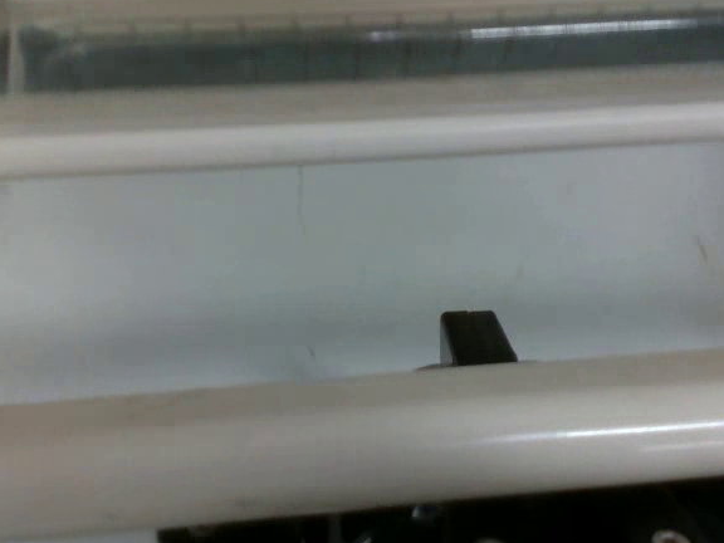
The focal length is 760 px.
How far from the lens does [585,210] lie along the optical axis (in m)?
0.319

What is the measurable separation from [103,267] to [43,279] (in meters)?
0.023

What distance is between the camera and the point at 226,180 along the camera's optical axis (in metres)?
0.315

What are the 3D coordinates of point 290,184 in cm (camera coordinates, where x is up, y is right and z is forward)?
(3.6, -3.0, 31.6)

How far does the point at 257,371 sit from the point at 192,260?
5.2cm

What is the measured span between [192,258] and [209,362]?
0.043 m

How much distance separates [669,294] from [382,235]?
0.387 feet

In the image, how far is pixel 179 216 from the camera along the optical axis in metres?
0.309

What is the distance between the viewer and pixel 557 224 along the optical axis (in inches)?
12.46

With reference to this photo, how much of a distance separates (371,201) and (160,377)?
11.0 cm

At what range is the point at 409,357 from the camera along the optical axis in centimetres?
29.9

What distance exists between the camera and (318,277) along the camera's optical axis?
0.306 metres

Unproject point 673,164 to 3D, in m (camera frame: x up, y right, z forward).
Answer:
(0.046, 0.132, 0.326)

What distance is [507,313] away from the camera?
1.002 feet

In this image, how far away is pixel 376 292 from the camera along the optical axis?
30.5 centimetres

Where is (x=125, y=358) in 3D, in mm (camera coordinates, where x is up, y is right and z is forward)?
(-33, -91, 292)

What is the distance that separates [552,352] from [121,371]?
167 millimetres

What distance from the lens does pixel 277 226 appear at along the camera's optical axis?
12.22 inches
